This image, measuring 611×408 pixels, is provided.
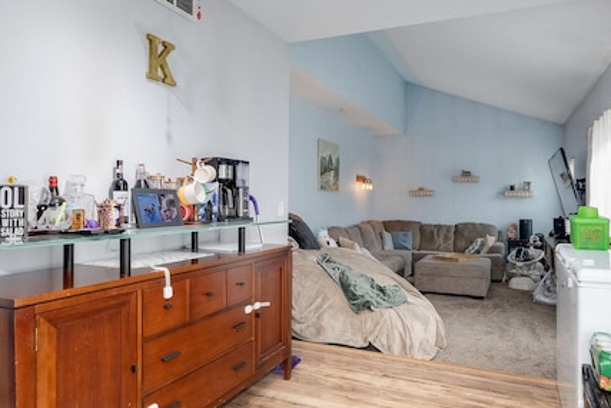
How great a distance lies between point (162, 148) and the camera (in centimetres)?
241

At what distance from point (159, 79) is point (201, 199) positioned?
2.26 ft

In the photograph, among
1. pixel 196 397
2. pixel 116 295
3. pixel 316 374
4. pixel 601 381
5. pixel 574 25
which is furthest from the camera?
pixel 574 25

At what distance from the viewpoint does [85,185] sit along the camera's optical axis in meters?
1.99

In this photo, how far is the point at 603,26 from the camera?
3.18 metres

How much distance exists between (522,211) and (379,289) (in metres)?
4.74

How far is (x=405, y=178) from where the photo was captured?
814cm

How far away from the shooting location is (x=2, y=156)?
1.73m

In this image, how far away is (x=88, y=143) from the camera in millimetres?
2038

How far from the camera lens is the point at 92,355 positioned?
4.87 feet

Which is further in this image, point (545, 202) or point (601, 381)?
point (545, 202)

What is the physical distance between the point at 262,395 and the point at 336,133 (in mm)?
4794

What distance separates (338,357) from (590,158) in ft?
11.3

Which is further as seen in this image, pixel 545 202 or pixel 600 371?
pixel 545 202

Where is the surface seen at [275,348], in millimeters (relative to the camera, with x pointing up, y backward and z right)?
(-833, -2510, -164)

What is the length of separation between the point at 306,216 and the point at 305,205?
0.17m

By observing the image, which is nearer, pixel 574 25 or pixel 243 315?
pixel 243 315

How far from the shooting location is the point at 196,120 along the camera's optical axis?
2647mm

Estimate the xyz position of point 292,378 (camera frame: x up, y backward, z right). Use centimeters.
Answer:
(-107, -265, -7)

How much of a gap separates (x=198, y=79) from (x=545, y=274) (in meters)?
4.60

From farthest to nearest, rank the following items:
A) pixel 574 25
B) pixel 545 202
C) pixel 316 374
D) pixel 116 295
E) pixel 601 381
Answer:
pixel 545 202
pixel 574 25
pixel 316 374
pixel 116 295
pixel 601 381

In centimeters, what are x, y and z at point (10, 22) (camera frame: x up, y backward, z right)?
(68, -175, -109)

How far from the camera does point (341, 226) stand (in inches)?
258
